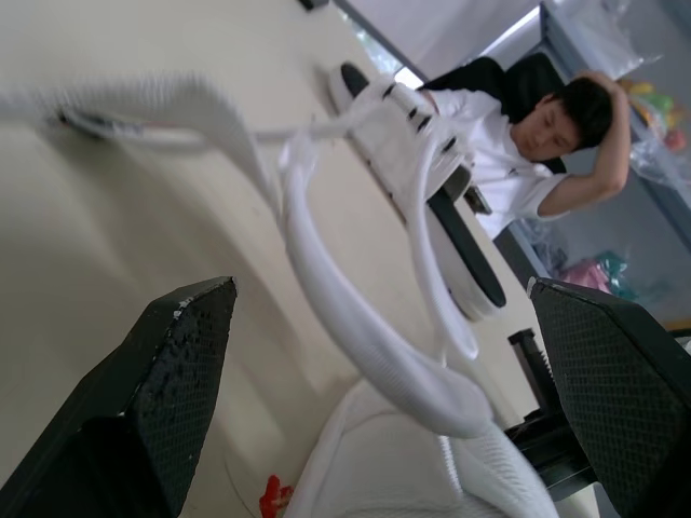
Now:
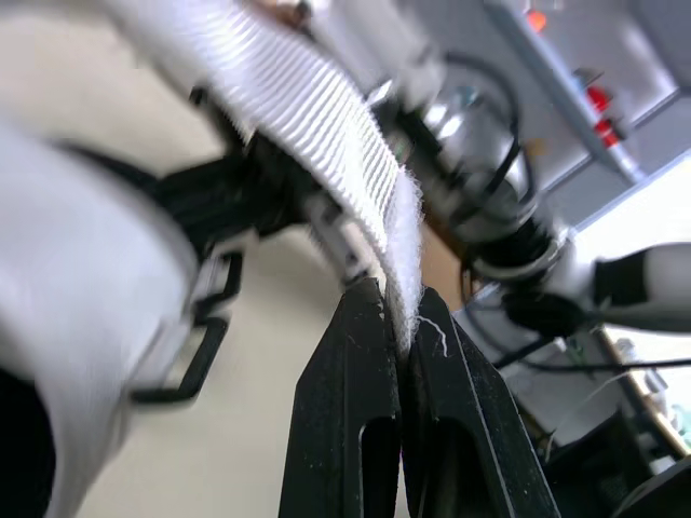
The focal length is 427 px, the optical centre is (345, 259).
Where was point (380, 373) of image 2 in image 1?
on the gripper
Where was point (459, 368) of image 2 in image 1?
on the gripper
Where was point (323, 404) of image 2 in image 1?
on the gripper
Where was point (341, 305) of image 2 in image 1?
on the gripper
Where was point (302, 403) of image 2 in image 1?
on the gripper
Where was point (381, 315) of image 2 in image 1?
on the gripper
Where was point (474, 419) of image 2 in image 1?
on the gripper
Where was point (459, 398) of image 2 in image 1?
on the gripper
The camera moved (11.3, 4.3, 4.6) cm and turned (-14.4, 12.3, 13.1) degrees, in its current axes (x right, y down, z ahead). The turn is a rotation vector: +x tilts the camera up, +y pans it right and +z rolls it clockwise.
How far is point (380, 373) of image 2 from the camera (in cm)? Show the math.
In image 1: it moves with the camera, so can't triangulate
Depth by eye ≈ 6.3 cm
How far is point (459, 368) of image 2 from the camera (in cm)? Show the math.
In image 1: it moves with the camera, so can't triangulate
Depth by eye ≈ 6.4 cm
